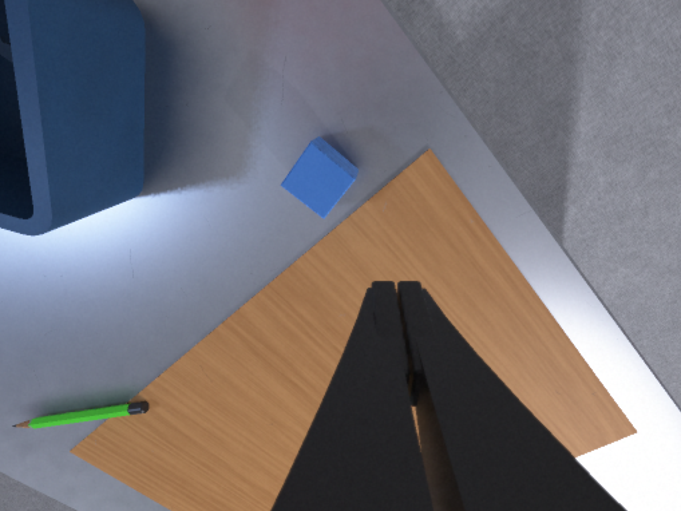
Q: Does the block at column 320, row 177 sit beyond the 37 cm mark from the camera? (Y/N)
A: N
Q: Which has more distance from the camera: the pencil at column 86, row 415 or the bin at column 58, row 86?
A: the pencil
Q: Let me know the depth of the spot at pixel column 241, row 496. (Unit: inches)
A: It's roughly 13.2 in from the lens.
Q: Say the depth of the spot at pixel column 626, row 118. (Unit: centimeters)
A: It's 89.9 cm away.
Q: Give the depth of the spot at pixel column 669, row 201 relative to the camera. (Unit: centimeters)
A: It's 96.3 cm away.
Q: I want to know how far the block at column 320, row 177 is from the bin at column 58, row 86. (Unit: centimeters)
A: Estimated: 10.8 cm.
